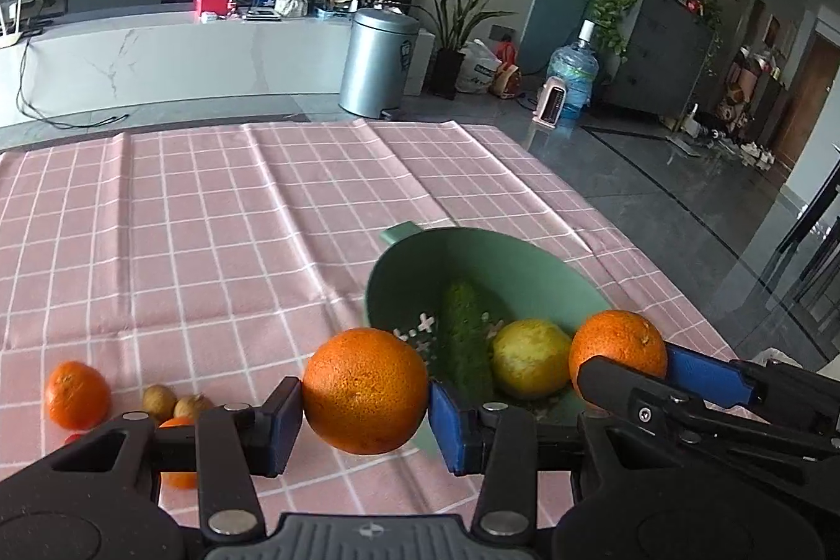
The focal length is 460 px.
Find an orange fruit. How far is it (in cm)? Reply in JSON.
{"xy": [366, 391], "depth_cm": 13.5}
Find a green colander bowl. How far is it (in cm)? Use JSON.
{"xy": [521, 281], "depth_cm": 37.4}
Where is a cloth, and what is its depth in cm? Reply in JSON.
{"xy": [186, 259], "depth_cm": 39.0}
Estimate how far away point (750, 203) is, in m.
2.397
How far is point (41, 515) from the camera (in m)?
0.051
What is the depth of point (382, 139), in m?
0.636
